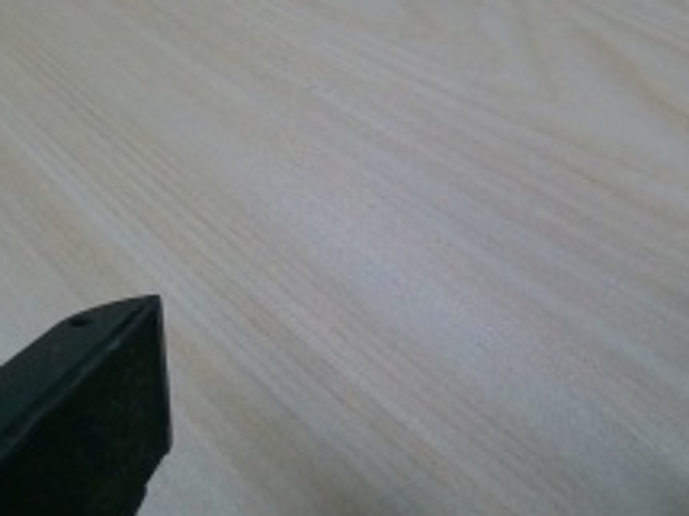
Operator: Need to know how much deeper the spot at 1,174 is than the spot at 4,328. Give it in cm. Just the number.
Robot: 2.5
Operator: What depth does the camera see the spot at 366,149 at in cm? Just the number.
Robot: 16.5
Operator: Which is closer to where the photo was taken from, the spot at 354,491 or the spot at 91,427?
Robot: spot at 91,427
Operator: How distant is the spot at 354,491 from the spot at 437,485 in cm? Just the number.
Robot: 1.5
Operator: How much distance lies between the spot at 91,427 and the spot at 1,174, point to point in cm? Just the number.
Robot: 12.5
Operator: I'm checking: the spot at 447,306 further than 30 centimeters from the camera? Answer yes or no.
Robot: no
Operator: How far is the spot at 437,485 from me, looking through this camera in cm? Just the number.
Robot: 12.1
